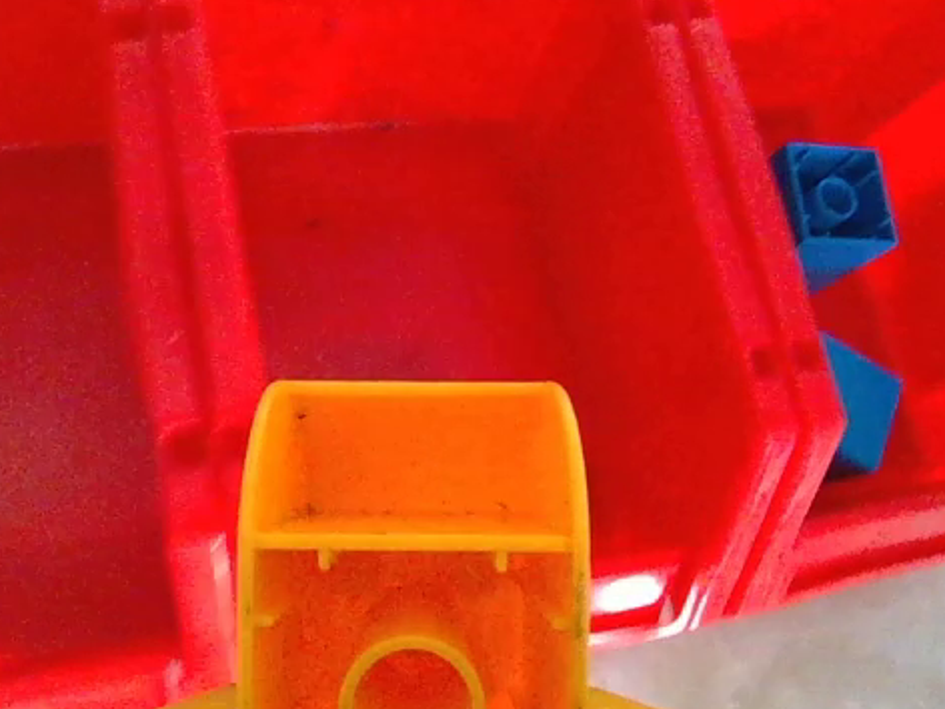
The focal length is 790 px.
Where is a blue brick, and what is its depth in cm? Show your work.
Pixel: (829, 183)
Edge pixels: (821, 145), (856, 266)
Span in pixels = √((856 - 821)² + (266 - 145)²) = 126 px
Real span ≈ 3.8 cm
Depth = focal length × real span / span in pixels = 790 × 3.8 / 126 = 23.8 cm
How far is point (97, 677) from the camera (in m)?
0.162
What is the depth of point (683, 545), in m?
0.196
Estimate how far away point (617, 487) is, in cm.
22.6
